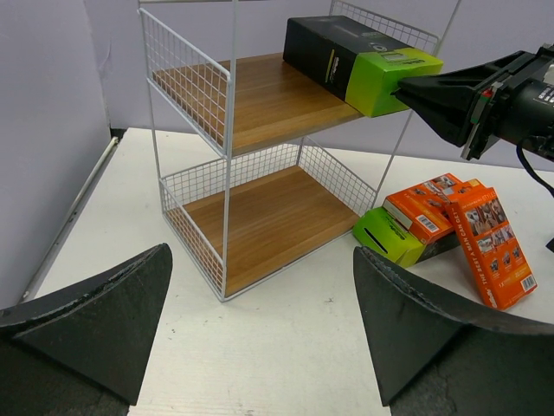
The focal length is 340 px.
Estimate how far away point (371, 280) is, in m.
0.122
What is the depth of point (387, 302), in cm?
10.6
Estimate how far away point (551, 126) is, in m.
0.281
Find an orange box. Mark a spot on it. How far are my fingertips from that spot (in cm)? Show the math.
Where the fingertips would meet: at (263, 251), depth ≈ 14.9 cm
Orange box: at (505, 279), depth ≈ 51.3 cm
Forward = object depth - fingertip depth = 51.3 - 14.9 = 36.4 cm
Right of the fingertips ≈ 35.6 cm
Down from the fingertips ≈ 8.6 cm
Straight-line distance = √(forward² + right² + down²) = √(36.4² + 35.6² + 8.6²) = 51.6 cm
